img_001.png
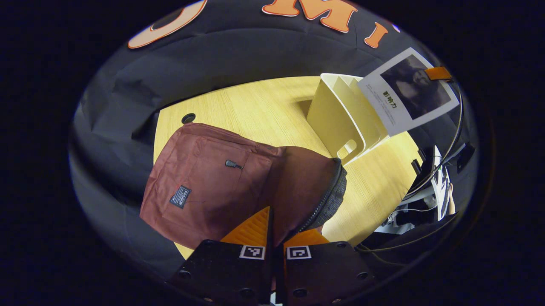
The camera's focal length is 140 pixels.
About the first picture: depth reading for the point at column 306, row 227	94 millimetres
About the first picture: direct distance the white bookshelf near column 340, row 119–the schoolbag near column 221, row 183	321 millimetres
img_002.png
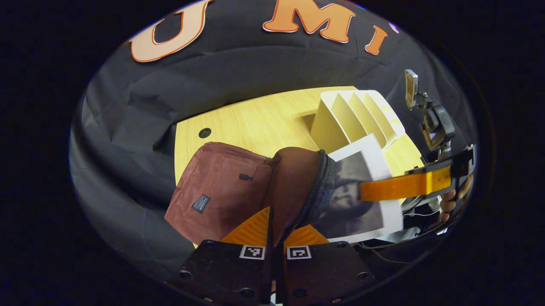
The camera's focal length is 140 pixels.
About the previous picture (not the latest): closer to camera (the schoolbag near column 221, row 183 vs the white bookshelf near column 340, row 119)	The schoolbag
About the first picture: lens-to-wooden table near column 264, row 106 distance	465 millimetres
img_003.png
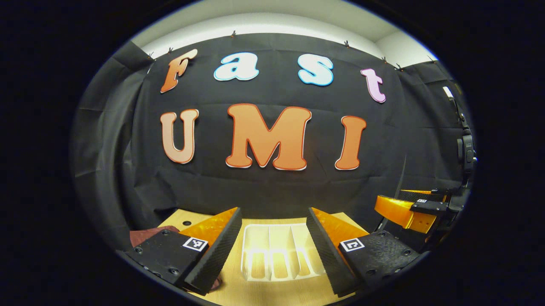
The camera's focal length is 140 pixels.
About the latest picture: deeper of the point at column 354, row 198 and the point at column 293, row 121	The point at column 354, row 198
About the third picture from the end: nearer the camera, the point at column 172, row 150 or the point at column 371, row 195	The point at column 172, row 150
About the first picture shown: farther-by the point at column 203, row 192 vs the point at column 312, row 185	117 millimetres
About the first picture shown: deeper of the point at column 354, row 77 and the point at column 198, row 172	The point at column 354, row 77
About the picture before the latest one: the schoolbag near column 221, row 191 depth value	309 millimetres
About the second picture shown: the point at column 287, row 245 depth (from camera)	75 millimetres
